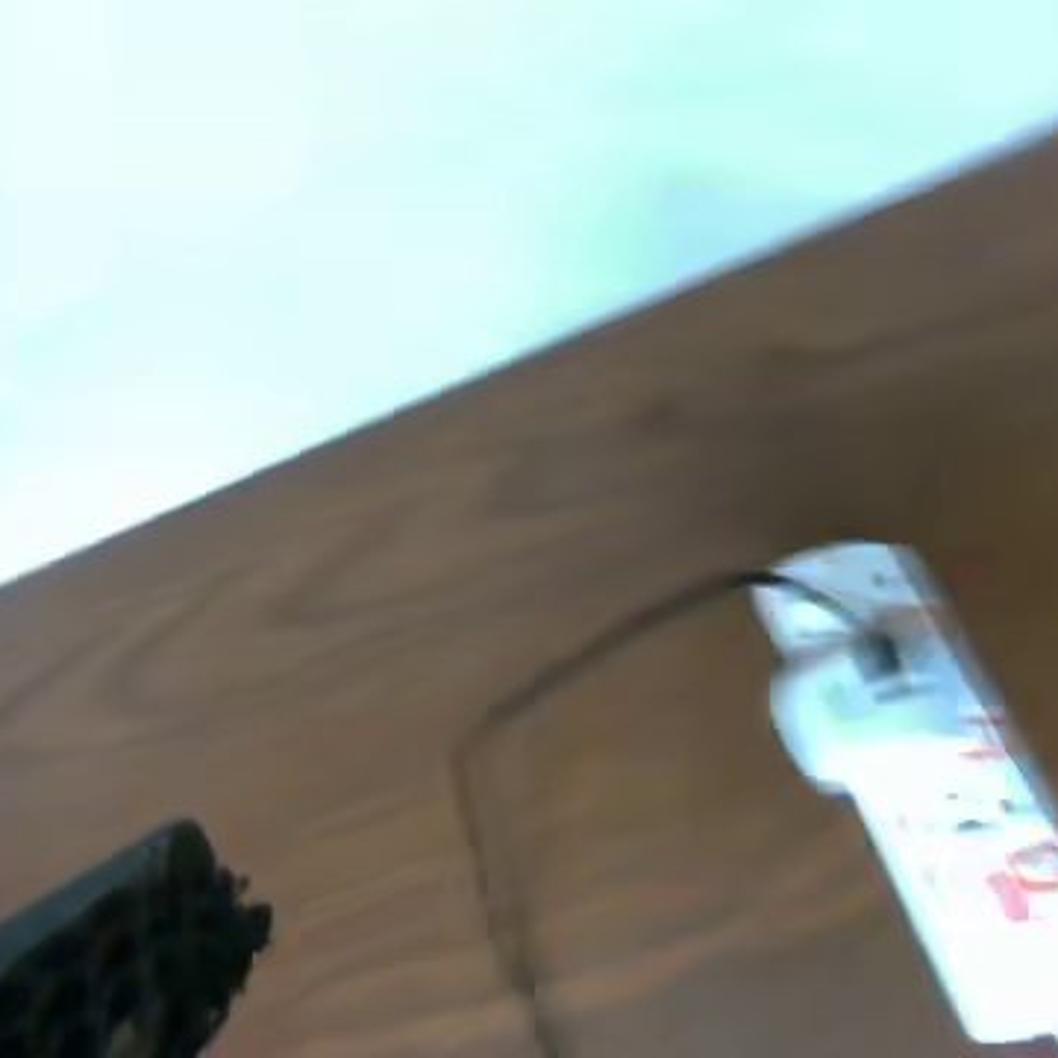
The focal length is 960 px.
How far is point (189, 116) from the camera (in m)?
0.41
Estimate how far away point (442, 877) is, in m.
0.43
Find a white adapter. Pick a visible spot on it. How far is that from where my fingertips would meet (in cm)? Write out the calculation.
Where the fingertips would meet: at (665, 874), depth ≈ 9.5 cm
White adapter: at (900, 739), depth ≈ 36.6 cm
Forward = object depth − fingertip depth = 36.6 − 9.5 = 27.1 cm
Right of the fingertips ≈ 9.0 cm
Down from the fingertips ≈ 4.8 cm
Total distance = √(forward² + right² + down²) = √(27.1² + 9.0² + 4.8²) = 29.0 cm
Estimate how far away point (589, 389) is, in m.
0.54
